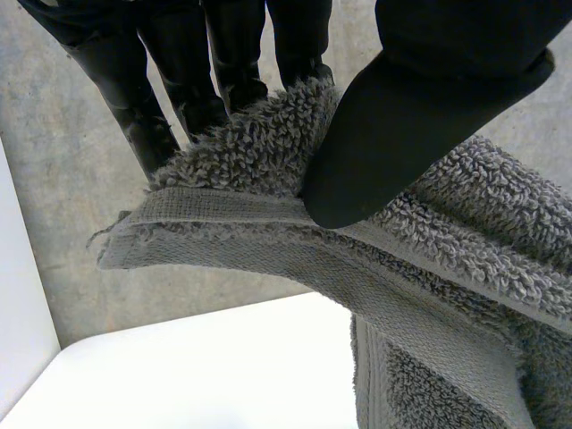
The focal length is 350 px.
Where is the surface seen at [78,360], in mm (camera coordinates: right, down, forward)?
(-330, 227, 551)

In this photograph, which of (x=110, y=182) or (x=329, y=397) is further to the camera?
(x=110, y=182)

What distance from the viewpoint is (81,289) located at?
0.613 meters

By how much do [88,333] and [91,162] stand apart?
1.007 feet

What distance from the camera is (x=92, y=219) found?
0.596 meters

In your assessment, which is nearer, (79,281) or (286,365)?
(286,365)

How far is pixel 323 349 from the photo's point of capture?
499 mm

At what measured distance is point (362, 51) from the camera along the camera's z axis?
24.82 inches

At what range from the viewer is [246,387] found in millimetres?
440

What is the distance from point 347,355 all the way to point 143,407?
10.50 inches

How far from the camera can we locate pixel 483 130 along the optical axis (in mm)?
699

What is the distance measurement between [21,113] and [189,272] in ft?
1.219

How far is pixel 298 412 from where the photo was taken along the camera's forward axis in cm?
38.9

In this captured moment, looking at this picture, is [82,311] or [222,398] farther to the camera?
[82,311]

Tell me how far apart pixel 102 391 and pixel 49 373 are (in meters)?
0.125

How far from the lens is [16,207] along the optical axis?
553mm

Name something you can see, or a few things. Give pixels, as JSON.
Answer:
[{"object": "towel", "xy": [268, 223]}]

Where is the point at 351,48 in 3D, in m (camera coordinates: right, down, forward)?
(0.116, -0.303, 0.626)
